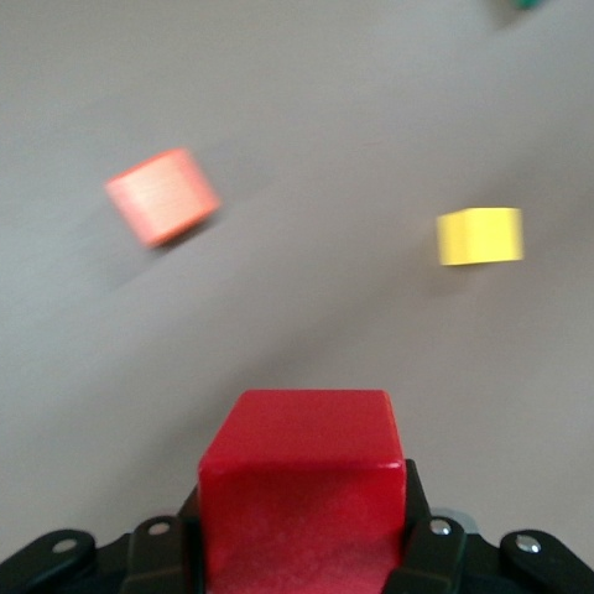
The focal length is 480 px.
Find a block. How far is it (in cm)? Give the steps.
Pixel: (303, 469)
Edges: (199, 491), (405, 491)
Apparent size = 405 - 199 = 206 px
Actual size ≈ 4.7 cm
Distance = focal length · actual size / apparent size = 480 · 4.7 / 206 = 11.0 cm
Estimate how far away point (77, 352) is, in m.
0.346
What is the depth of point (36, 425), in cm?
33.6
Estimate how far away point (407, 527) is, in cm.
11.9
